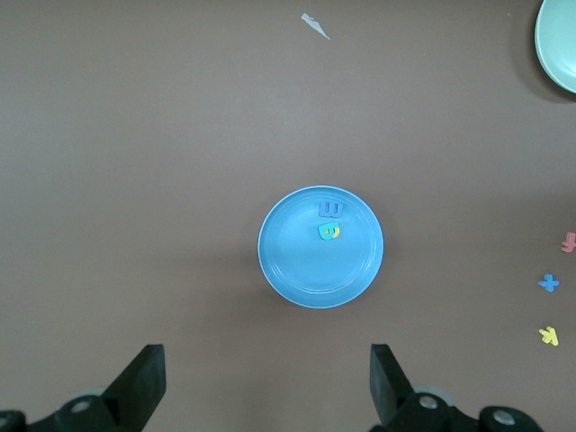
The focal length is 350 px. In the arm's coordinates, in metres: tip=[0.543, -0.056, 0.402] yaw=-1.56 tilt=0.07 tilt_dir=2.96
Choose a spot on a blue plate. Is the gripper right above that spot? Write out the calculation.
Blue plate: at (320, 240)
Where the gripper would land: (288, 218)
Gap right in the image: about 0.053 m
Gap up in the image: about -0.037 m
Image right, in the arm's axes = (cos(yaw), sin(yaw)) = (cos(-1.56), sin(-1.56)) = (0.011, -1.000)
Image up, in the arm's axes = (-sin(yaw), cos(yaw)) = (1.000, 0.011)
Move = gap right * image right + gap up * image up = 0.053 * (0.011, -1.000) + (-0.037) * (1.000, 0.011) = (-0.036, -0.053) m
Target = tip + move = (0.543, -0.056) + (-0.036, -0.053) = (0.507, -0.109) m
Distance to move = sqrt((-0.036)^2 + (-0.053)^2) = 0.064 m
Lined up (within 0.02 m)? 0.064 >= 0.02, so no
